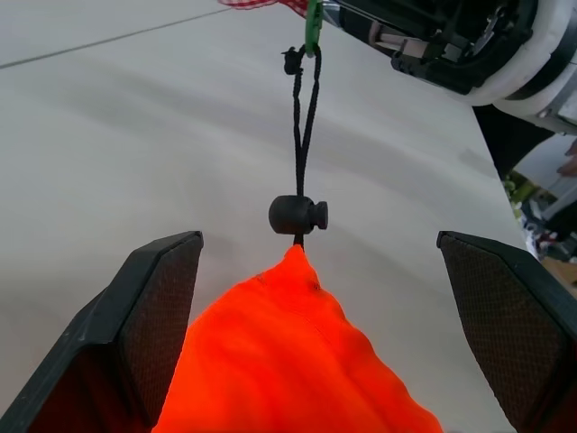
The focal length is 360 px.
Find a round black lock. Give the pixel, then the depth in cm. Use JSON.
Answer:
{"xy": [297, 214], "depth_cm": 12.4}

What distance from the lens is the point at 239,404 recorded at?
4.52 inches

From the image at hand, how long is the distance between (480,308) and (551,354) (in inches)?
0.80

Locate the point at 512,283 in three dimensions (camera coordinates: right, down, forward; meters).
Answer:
(0.045, 0.013, 0.071)

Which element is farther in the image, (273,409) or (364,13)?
(364,13)

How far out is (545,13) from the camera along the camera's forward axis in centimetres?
14.4

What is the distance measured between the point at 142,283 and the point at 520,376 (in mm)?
73

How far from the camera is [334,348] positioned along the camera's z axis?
132 mm

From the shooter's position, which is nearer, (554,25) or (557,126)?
(554,25)

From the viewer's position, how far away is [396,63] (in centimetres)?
17.5

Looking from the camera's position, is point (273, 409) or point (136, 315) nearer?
point (136, 315)

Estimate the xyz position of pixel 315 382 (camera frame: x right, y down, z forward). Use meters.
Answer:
(0.009, 0.057, 0.122)

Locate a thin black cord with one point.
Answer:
(305, 126)

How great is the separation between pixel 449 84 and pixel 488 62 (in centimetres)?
1.8

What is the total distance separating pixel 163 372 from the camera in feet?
0.240

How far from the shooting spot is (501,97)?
17.7cm

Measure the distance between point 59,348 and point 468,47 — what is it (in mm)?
183

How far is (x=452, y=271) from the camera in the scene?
0.095m

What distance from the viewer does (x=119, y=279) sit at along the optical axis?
6.7cm
